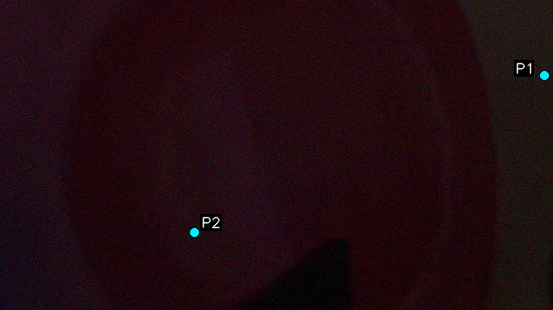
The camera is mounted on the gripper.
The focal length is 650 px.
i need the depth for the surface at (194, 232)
~0.147 m.

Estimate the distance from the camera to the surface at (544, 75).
~0.110 m.

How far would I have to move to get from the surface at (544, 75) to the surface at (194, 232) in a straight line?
~0.081 m.

